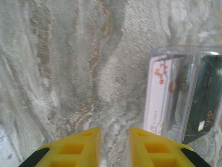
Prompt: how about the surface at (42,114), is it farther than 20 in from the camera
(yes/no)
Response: no

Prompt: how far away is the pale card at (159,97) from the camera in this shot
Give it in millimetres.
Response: approx. 127 mm

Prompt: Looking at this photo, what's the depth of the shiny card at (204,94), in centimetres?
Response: approx. 12.7 cm

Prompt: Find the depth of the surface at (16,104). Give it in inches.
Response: approx. 11.4 in

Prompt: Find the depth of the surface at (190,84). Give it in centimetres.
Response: approx. 11.5 cm

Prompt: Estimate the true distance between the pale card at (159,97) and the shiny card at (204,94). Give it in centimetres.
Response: approx. 4.3 cm

